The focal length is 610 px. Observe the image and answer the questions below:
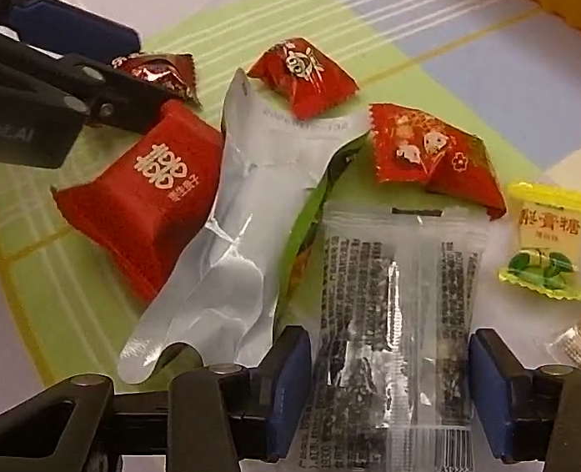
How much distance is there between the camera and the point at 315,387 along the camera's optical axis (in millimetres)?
136

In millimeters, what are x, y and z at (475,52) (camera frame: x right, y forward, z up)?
(77, 246, 77)

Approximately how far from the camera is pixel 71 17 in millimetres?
214

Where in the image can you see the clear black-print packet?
(394, 326)

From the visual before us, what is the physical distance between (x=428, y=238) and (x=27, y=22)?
0.16 metres

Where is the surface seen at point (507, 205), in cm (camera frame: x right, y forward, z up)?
(7.2, 19.9, 1.0)

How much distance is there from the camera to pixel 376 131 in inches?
7.44

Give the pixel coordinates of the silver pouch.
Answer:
(240, 232)

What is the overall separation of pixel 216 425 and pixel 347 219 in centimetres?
10.4

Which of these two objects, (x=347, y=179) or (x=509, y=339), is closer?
(x=509, y=339)

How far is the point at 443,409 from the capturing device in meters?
0.13

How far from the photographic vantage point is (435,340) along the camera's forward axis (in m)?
0.14

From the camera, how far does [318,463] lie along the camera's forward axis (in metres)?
0.13

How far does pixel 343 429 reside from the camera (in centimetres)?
13.0

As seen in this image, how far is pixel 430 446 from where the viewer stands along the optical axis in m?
0.12

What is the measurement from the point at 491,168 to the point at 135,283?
119 mm

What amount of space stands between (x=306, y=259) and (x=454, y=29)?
14.4 centimetres

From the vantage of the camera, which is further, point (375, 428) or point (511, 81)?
point (511, 81)

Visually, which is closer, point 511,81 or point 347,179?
point 347,179
